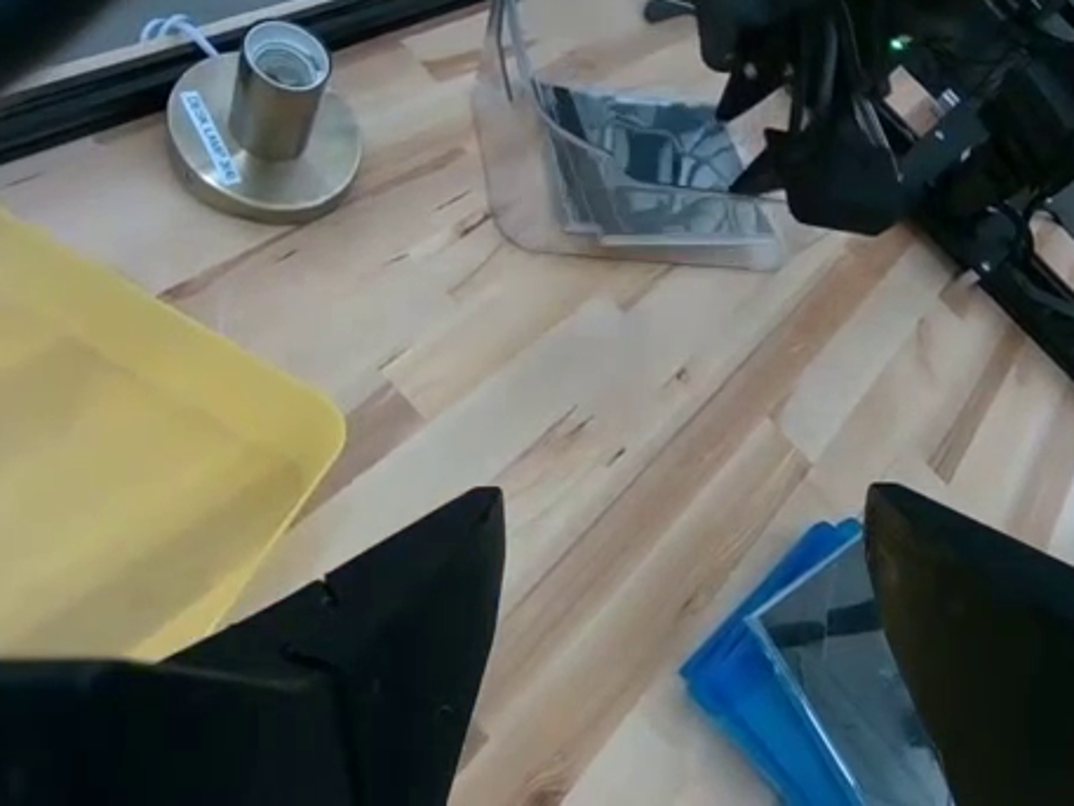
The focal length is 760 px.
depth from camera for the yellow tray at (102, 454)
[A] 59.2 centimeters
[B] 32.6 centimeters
B
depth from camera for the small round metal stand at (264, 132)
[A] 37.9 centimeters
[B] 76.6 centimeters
A
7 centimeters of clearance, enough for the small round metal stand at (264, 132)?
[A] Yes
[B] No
B
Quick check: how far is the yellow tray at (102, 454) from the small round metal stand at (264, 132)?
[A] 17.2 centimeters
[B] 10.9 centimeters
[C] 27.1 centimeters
A
